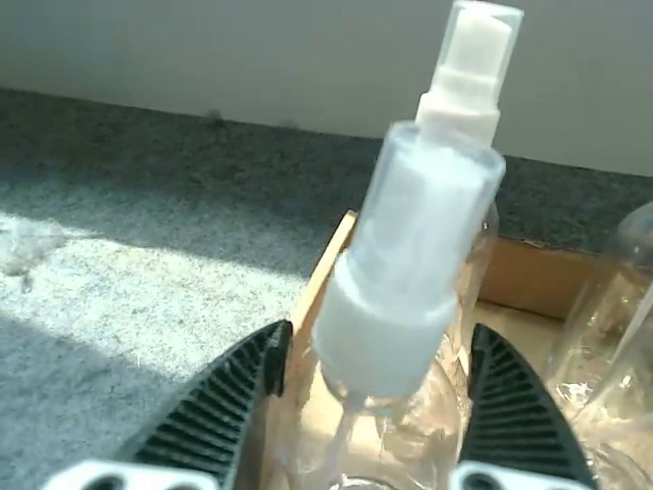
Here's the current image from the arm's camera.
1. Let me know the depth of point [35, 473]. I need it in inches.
7.0 inches
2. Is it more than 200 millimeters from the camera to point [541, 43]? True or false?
true
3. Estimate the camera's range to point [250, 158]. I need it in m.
0.326 meters
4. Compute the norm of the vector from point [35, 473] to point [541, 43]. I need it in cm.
32.2 centimeters
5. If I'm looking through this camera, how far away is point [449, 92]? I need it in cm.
12.1 centimeters
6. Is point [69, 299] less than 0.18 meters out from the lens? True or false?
false
